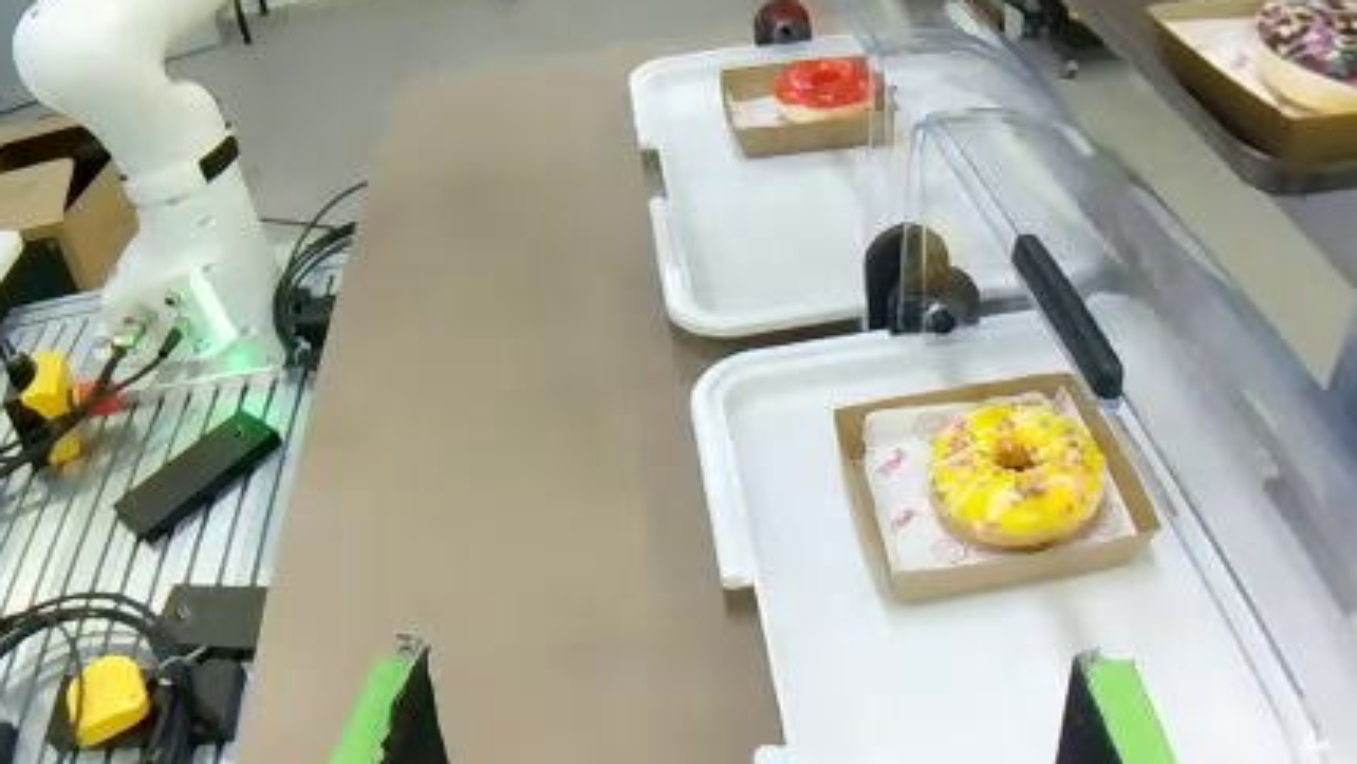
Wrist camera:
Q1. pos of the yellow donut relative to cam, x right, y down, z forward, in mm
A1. (163, 55, 578)

